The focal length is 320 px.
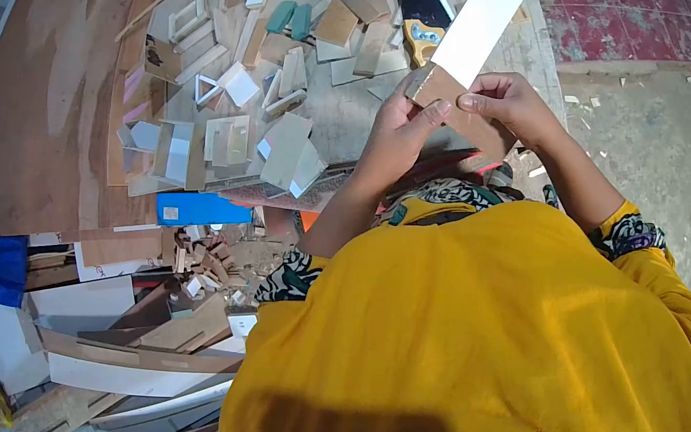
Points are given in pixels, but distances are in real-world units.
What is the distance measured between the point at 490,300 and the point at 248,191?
0.672m

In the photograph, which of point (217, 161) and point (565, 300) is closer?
point (565, 300)

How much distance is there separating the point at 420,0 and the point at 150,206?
124.1 centimetres

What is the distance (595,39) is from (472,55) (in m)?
1.213

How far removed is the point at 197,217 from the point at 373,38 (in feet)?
3.740

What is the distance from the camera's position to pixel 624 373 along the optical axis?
0.119m

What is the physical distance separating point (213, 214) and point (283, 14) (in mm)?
997

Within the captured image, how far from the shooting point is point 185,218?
1.327 meters

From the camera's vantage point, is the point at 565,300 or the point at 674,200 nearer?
the point at 565,300

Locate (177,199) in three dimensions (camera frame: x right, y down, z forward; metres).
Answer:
(-0.753, -0.058, 1.275)

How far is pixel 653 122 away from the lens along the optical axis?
3.005ft

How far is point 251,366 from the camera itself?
0.228 m

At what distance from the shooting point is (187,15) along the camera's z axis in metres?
0.693

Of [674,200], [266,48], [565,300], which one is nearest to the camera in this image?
[565,300]

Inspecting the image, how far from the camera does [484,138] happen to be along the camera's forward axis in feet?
1.137

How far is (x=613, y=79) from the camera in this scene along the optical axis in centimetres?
94.7

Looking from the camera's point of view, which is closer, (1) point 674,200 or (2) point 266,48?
(2) point 266,48

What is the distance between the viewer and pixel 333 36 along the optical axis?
591 millimetres

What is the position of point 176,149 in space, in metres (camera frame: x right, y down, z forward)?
(-0.436, -0.154, 0.713)

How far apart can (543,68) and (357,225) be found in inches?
19.38

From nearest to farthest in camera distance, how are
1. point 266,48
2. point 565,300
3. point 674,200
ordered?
point 565,300, point 266,48, point 674,200

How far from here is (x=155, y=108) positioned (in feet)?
2.465

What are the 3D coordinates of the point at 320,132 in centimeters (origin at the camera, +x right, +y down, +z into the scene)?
(-5.2, -16.3, 61.9)
